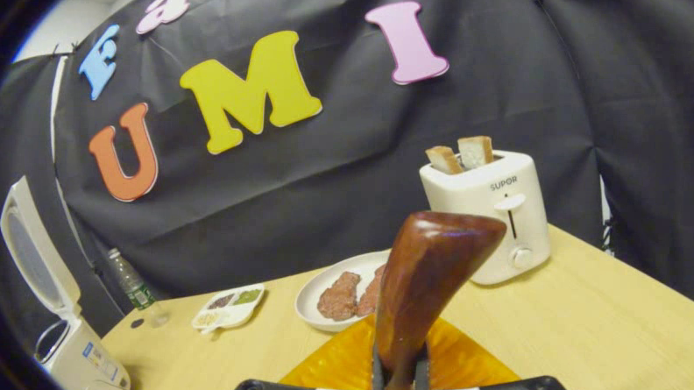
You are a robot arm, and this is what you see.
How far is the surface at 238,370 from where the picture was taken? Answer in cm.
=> About 30.2 centimeters.
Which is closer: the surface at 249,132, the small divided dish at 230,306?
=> The small divided dish at 230,306.
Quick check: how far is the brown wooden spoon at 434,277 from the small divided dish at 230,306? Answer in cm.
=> About 56.8 centimeters.
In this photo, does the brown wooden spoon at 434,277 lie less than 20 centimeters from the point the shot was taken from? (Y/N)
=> Y.
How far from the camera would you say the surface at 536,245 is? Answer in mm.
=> About 289 millimeters.
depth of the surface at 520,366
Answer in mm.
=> About 172 millimeters.
